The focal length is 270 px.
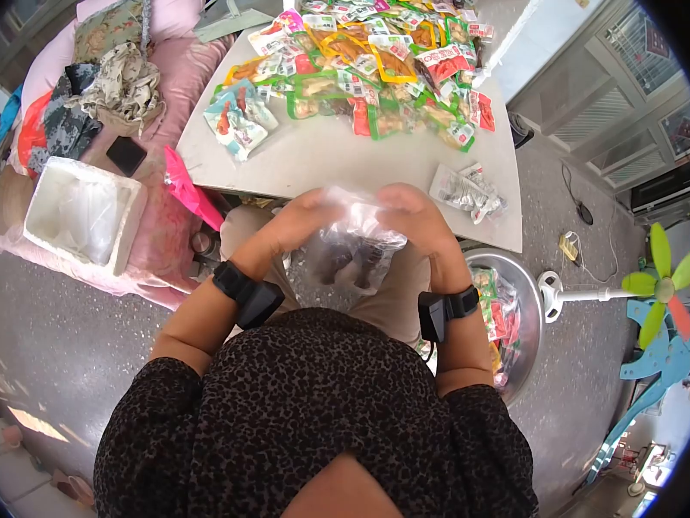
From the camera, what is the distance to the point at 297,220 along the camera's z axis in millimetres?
324

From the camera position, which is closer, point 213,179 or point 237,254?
point 237,254

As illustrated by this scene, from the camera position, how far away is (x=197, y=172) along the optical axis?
17.43 inches

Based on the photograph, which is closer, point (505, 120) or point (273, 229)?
point (273, 229)

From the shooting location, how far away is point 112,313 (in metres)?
0.763

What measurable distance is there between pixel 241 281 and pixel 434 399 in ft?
0.851

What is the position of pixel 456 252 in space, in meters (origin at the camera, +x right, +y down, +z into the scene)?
(0.140, -0.008, 0.312)

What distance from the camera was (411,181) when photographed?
1.610ft

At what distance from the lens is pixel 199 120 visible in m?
0.446

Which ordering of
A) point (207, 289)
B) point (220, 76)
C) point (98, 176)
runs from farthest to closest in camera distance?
point (220, 76)
point (98, 176)
point (207, 289)

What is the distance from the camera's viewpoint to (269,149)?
0.461m

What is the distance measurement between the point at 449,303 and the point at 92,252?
67.1cm

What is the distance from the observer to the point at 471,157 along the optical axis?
0.524 m

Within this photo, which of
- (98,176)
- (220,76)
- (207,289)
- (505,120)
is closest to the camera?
(207,289)

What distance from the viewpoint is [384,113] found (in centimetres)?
48.0

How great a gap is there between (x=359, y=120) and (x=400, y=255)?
0.930ft

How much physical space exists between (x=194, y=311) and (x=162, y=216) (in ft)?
1.219

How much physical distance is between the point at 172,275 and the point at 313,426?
0.571 metres

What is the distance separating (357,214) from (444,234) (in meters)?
0.112

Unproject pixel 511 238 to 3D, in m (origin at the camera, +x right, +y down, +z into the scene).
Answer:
(0.384, -0.047, 0.517)

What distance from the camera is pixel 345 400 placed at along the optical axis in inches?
7.87

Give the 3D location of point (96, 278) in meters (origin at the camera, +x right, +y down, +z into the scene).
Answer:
(-0.613, 0.050, 0.435)

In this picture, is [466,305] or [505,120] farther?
[505,120]
